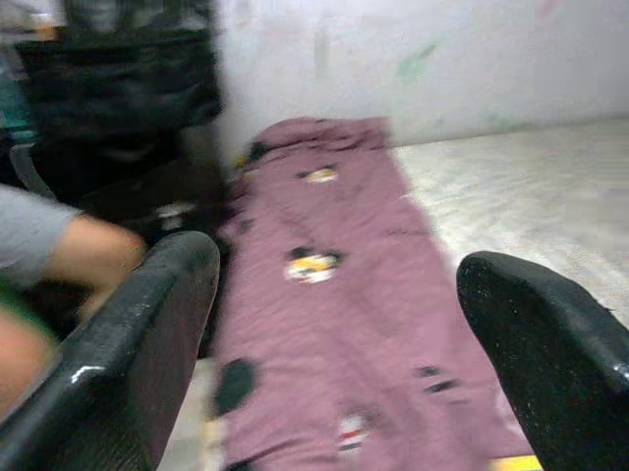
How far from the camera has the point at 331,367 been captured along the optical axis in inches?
21.66

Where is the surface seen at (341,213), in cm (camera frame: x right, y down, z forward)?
(6.1, -5.3, 95.4)

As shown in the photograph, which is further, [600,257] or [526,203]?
[526,203]

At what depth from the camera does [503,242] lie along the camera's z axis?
81.4cm

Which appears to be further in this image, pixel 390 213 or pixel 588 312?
pixel 390 213

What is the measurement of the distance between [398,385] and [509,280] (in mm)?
470

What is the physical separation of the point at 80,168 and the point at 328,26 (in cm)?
84.1

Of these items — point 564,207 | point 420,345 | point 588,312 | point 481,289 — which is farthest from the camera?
point 564,207

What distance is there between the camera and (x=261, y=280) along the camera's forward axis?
0.780 meters

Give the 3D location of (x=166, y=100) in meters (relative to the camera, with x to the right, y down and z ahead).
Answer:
(-0.348, -0.316, 0.930)

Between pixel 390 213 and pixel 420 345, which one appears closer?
pixel 420 345

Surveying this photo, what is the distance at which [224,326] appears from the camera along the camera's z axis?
0.704 metres

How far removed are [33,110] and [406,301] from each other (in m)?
0.937

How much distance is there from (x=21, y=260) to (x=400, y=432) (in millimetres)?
737

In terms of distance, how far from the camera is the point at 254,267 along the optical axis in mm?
823

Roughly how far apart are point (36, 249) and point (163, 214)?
15.07 inches

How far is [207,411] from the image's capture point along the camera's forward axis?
58.3 centimetres

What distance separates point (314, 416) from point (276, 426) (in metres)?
0.046

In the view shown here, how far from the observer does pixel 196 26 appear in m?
1.188

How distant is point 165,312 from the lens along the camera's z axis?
6.9 cm

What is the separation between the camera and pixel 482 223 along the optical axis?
895 mm

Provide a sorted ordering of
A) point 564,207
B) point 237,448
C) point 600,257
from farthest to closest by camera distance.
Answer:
1. point 564,207
2. point 600,257
3. point 237,448

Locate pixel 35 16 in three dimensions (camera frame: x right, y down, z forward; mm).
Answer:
(-814, -642, 1166)
